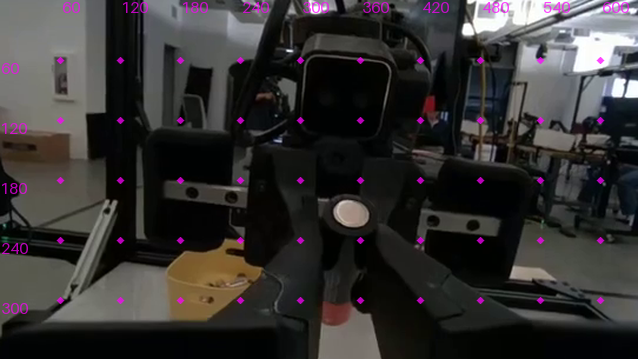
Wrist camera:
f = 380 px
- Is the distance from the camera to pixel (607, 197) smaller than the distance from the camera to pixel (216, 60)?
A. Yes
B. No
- A
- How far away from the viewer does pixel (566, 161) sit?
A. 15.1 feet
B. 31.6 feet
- A
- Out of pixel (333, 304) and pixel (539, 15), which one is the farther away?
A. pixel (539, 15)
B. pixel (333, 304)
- A
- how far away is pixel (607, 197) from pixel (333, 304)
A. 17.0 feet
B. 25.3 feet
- A
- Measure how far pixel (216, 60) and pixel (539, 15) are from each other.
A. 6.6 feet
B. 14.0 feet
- B
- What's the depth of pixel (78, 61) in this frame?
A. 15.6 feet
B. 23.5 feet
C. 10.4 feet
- A
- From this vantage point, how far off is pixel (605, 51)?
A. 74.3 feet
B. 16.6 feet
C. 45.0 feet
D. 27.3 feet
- B
